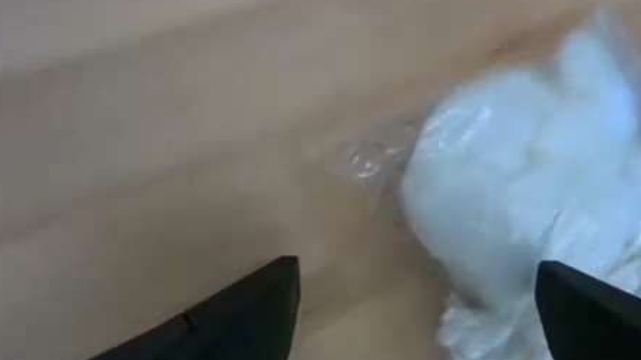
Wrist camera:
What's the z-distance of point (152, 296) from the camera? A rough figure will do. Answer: Approx. 10 cm.
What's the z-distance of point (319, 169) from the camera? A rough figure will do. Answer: Approx. 12 cm.
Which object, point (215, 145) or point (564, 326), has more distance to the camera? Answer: Point (215, 145).
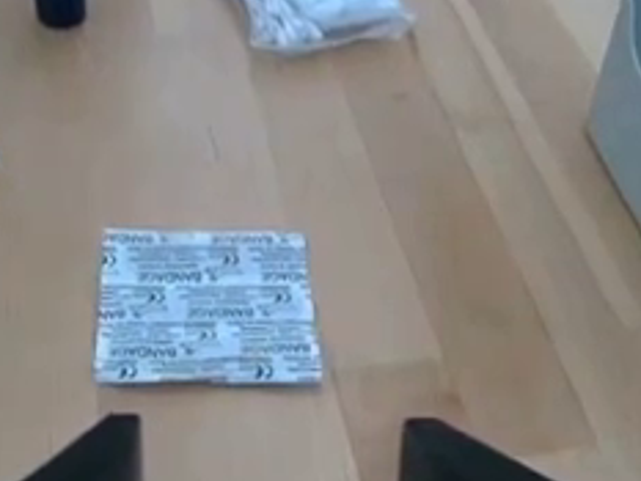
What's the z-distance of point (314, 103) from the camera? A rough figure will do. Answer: Approx. 48 cm.
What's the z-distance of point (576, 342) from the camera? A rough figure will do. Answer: Approx. 39 cm.
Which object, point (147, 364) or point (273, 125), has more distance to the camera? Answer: Point (273, 125).
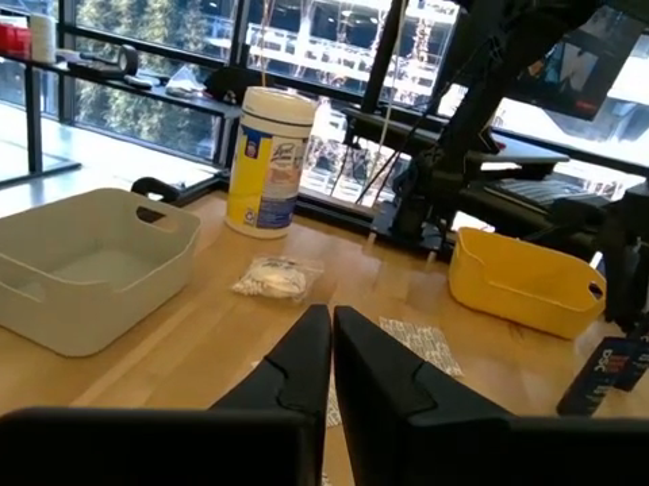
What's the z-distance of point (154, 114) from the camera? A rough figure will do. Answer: Approx. 339 cm.
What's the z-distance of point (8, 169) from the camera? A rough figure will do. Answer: Approx. 261 cm.
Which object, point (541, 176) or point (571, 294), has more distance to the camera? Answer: Point (541, 176).
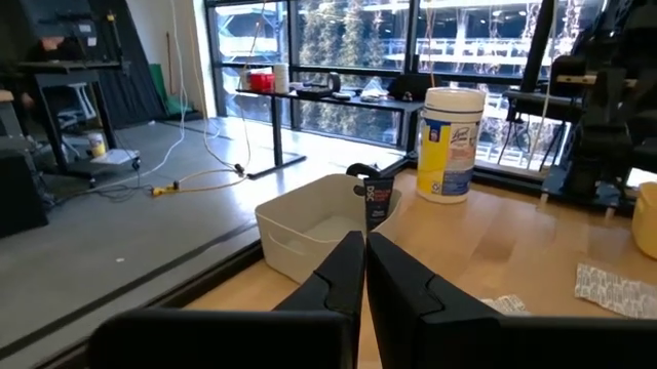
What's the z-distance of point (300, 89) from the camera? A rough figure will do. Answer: Approx. 243 cm.
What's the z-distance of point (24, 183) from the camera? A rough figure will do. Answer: Approx. 206 cm.
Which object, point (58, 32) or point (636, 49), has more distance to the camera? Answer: Point (58, 32).
